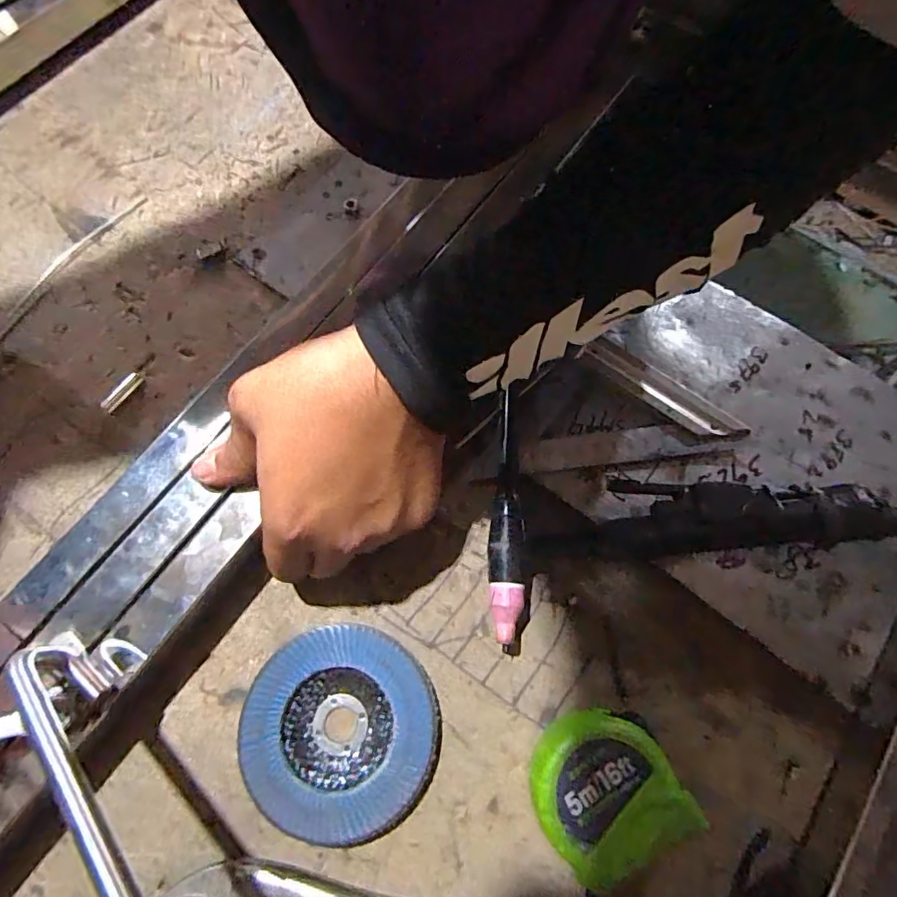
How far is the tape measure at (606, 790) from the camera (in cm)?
24.7
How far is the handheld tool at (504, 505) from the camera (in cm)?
29.7
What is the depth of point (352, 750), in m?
0.258
